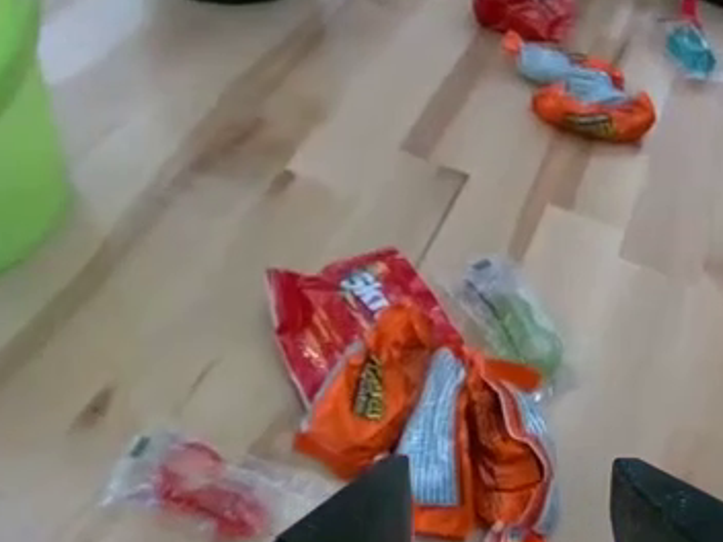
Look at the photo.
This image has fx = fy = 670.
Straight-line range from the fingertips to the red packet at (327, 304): 19.5cm.
